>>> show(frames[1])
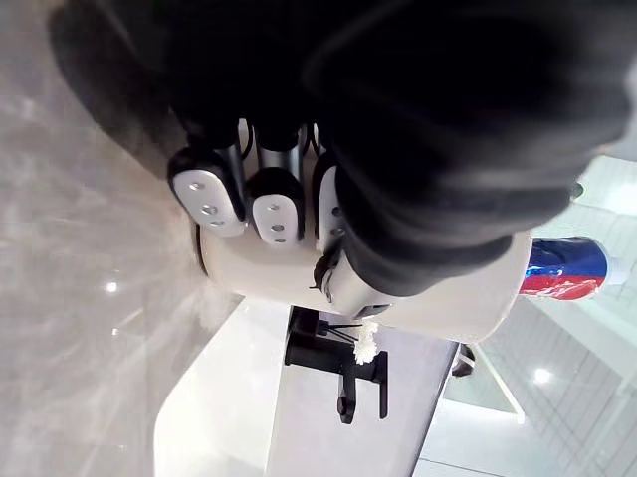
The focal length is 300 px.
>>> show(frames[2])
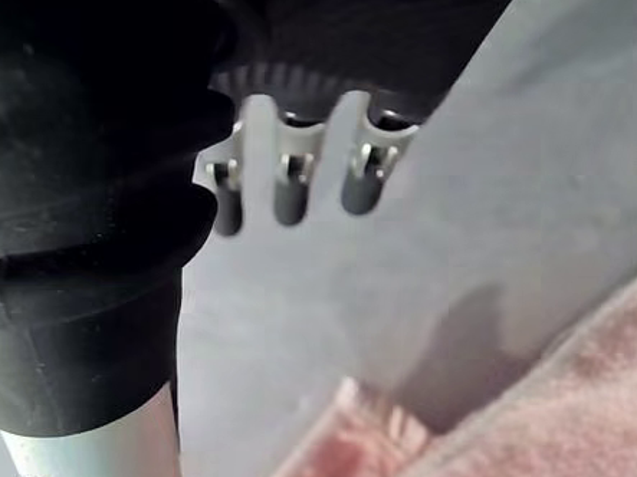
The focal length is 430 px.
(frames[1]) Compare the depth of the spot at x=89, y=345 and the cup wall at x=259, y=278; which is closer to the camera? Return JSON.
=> {"estimate": "spot at x=89, y=345"}
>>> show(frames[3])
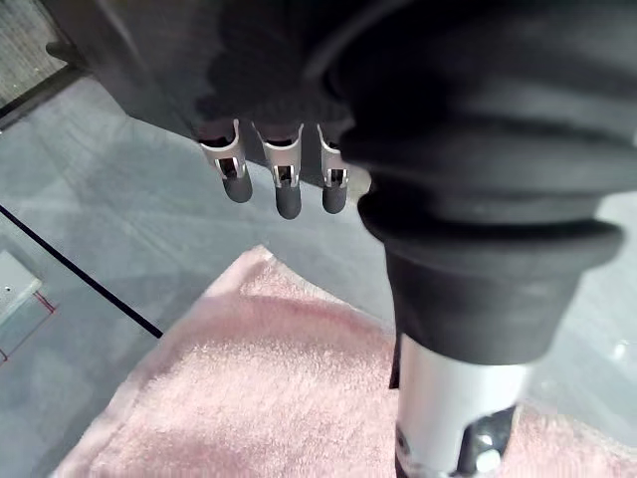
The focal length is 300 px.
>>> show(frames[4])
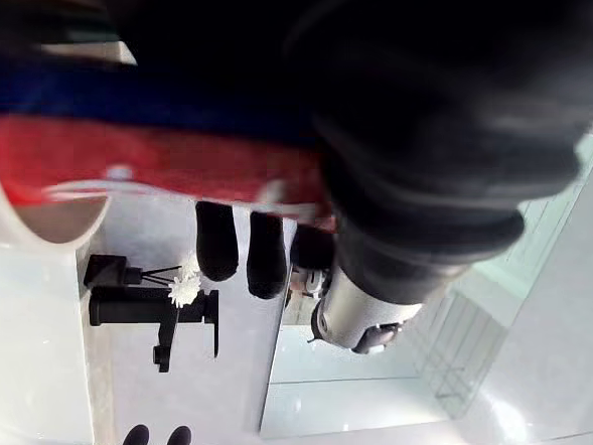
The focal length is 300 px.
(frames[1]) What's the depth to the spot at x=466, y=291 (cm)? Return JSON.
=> {"estimate_cm": 14.3}
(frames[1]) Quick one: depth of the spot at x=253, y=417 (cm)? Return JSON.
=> {"estimate_cm": 44.4}
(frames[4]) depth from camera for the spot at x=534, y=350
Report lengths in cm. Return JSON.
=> {"estimate_cm": 83.6}
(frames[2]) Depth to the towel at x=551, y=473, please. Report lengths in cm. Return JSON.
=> {"estimate_cm": 18.9}
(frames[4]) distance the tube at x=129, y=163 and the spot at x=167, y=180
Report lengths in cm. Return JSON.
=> {"estimate_cm": 1.3}
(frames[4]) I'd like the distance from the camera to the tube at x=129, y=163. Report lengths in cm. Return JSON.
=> {"estimate_cm": 7.8}
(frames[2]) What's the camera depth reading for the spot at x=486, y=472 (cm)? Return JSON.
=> {"estimate_cm": 18.2}
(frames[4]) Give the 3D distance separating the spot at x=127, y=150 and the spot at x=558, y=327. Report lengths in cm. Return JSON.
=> {"estimate_cm": 112.4}
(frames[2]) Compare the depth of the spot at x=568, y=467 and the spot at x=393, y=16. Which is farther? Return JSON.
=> {"estimate": "spot at x=568, y=467"}
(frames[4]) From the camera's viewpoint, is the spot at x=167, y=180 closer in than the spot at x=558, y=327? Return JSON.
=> {"estimate": true}
